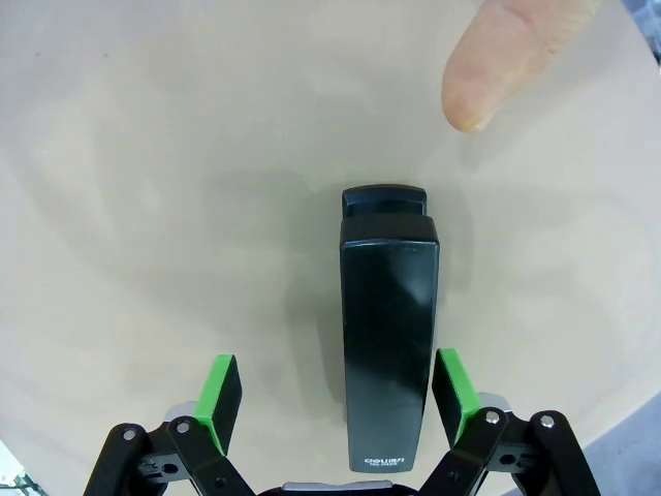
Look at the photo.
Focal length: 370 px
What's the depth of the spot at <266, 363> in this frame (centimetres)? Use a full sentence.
Judging by eye, the spot at <266, 363> is 17.1 cm from the camera.
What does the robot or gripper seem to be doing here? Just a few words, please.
Reaching to grasp an object
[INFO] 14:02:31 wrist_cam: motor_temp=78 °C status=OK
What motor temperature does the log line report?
The log line reports a motor temperature of 78 °C.
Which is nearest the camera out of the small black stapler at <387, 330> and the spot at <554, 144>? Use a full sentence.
Between the small black stapler at <387, 330> and the spot at <554, 144>, the one more in the foreground is the small black stapler at <387, 330>.
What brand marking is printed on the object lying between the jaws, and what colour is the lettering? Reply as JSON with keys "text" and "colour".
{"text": "deli", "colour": "white"}
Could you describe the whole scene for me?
A black stapler lies on a pale, smooth surface, with the two jaws of a black gripper with bright green parts coming in from the bottom on either side of it. A person's finger reaches in from the top right, and soft shadows fall across the surface.
